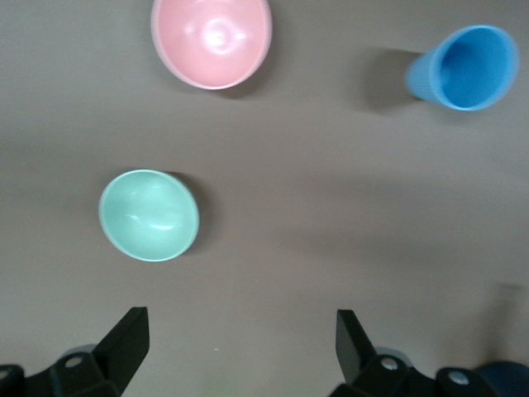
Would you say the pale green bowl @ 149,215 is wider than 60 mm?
yes
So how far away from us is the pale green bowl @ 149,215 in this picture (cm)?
49.0 cm
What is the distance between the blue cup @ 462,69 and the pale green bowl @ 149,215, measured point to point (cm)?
47.3 cm
